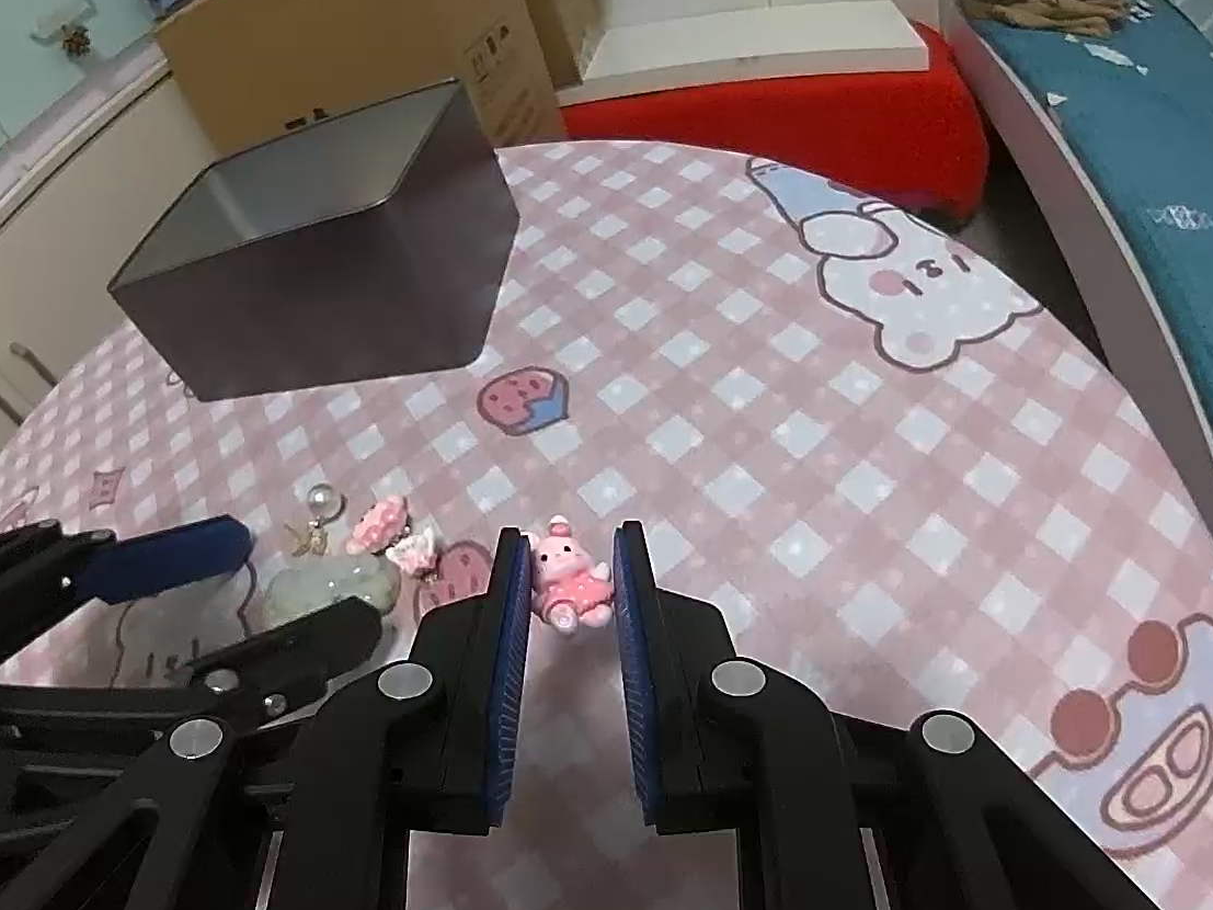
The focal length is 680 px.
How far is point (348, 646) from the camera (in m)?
0.151
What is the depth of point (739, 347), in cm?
20.2
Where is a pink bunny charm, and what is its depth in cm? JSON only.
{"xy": [568, 578], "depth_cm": 12.5}
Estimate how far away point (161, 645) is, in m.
0.187
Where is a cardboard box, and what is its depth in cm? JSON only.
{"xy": [359, 13], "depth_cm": 71.6}
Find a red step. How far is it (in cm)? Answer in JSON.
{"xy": [776, 123], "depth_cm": 110.2}
